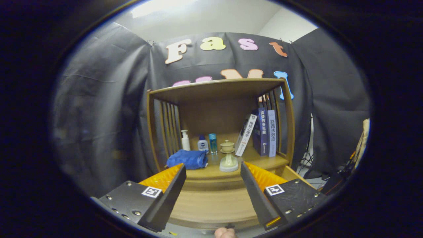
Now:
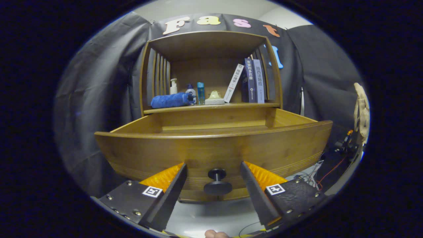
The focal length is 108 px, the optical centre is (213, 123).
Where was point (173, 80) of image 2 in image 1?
[184, 131]
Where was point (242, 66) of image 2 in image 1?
[255, 117]
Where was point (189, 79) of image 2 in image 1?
[199, 125]
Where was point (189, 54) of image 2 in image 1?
[197, 99]
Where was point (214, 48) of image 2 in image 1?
[225, 94]
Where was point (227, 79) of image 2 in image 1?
[238, 124]
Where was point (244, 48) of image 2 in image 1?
[256, 91]
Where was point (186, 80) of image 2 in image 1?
[196, 126]
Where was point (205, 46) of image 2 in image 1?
[215, 93]
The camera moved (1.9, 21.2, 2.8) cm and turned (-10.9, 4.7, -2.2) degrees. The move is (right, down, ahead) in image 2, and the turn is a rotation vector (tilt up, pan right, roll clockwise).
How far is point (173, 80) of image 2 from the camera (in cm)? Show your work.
Match in image 1: (184, 131)
Lens distortion: too large to triangulate
Depth ~ 54.3 cm
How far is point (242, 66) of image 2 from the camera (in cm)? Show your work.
Match in image 1: (255, 117)
Lens distortion: too large to triangulate
Depth ~ 47.7 cm
